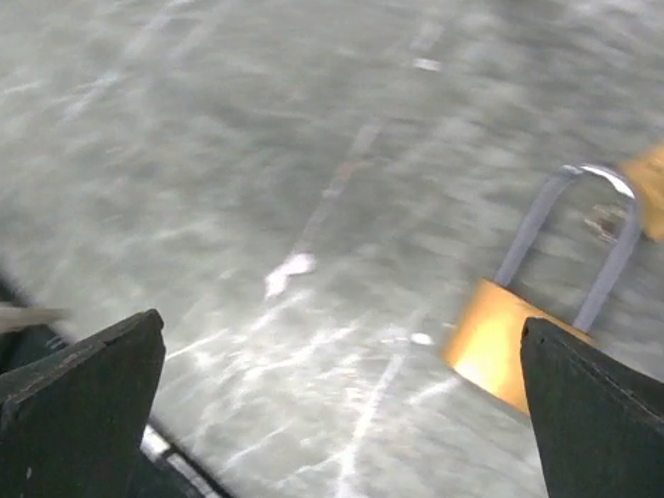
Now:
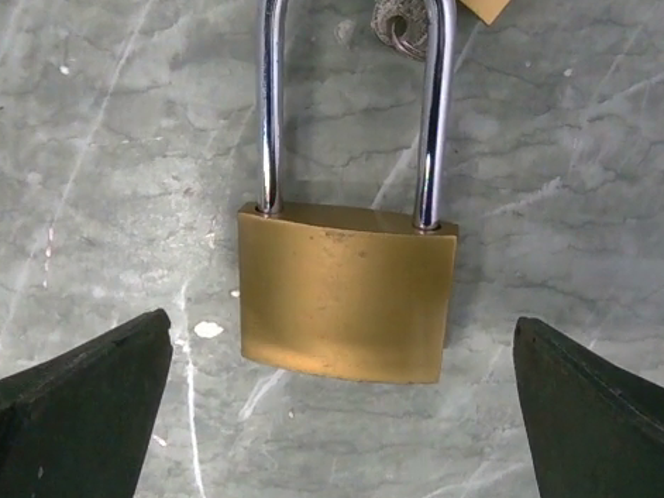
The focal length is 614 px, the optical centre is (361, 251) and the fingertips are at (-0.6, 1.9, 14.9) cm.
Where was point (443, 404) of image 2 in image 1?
[534, 455]
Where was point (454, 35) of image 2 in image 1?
[634, 237]
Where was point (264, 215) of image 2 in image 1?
[492, 284]
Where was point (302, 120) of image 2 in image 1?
[533, 250]
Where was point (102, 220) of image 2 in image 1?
[401, 254]
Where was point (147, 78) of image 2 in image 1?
[465, 197]
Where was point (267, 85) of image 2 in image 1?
[527, 223]
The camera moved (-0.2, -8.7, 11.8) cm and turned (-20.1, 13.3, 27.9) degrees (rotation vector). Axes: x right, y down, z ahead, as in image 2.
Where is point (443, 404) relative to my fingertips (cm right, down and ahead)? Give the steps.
In image 1: (534, 455)
Lens distortion: small
Without the rotation = (534, 455) rotated by (20.1, -13.3, -27.9) degrees = (407, 173)
Shift in y = 173 - 404 = -231 px
Pixels from centre = 173 - 251 = -78 px
Depth = (focal length × move down - pixels from centre × move ahead) / shift = (614 × (-8.7) - (-78) × 11.8) / (-231) = (-5341.8 - (-920.4)) / (-231) = -4421.4 / (-231) = 19.1 cm
Right of the camera = (x - centre x) × depth / focal length = (443 - 361) × 19.1 / 614 = 2.6 cm
Down from the camera = (y - centre y) × depth / focal length = (404 - 251) × 19.1 / 614 = 4.8 cm
From the fingertips = (right, down, depth) - fingertips = (2.6, 4.8, 19.1) - (-0.6, 1.9, 14.9) = (3.2, 2.9, 4.2) cm
Between the fingers? no
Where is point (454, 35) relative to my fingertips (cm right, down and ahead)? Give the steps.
In image 1: (634, 237)
Lens distortion: small
Without the rotation = (634, 237) rotated by (20.1, -13.3, -27.9) degrees = (408, -74)
Shift in y = -74 - 35 = -109 px
Pixels from centre = -74 - 251 = -325 px
Depth = (focal length × move down - pixels from centre × move ahead) / shift = (614 × (-8.7) - (-325) × 11.8) / (-109) = (-5341.8 - (-3835)) / (-109) = -1506.8 / (-109) = 13.8 cm
Right of the camera = (x - centre x) × depth / focal length = (454 - 361) × 13.8 / 614 = 2.1 cm
Down from the camera = (y - centre y) × depth / focal length = (35 - 251) × 13.8 / 614 = -4.9 cm
From the fingertips = (right, down, depth) - fingertips = (2.1, -4.9, 13.8) - (-0.6, 1.9, 14.9) = (2.7, -6.8, -1.1) cm
Between the fingers? no
